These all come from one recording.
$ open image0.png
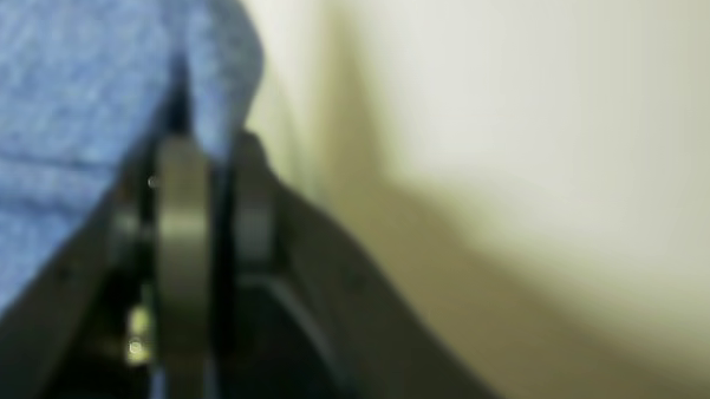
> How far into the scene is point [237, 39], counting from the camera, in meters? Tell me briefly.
Around 0.116 metres.
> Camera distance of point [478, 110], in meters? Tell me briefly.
Looks like 0.119 metres.
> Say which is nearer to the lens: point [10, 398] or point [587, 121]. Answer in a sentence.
That's point [10, 398].
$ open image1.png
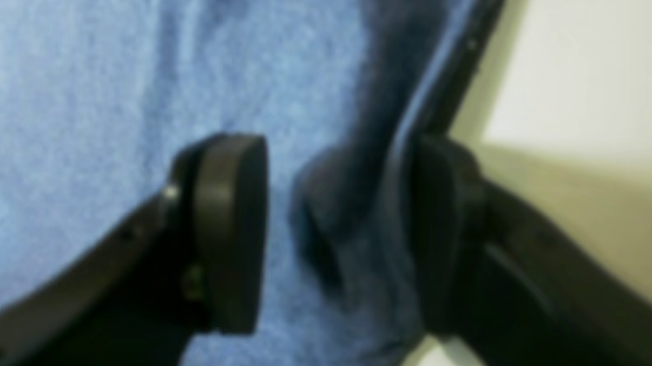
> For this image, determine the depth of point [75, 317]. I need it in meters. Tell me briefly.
About 0.062 metres.
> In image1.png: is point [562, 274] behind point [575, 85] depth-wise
No.
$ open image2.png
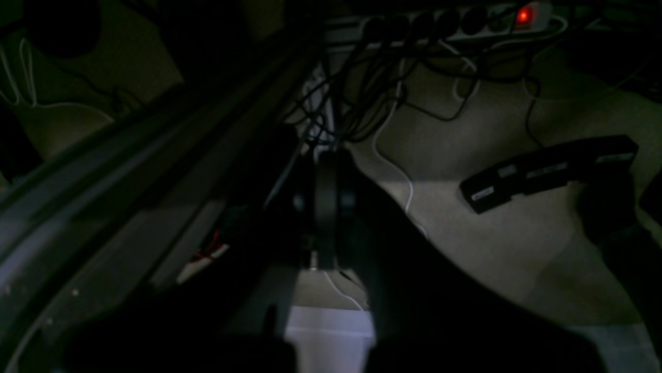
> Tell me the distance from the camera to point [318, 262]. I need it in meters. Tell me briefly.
0.095 metres.
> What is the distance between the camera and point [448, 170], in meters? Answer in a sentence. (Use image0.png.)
Point [448, 170] sits about 0.118 metres away.
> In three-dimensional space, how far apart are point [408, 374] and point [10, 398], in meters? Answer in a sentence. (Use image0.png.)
The distance is about 0.040 metres.
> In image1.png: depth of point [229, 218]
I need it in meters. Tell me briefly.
Maybe 0.086 metres.
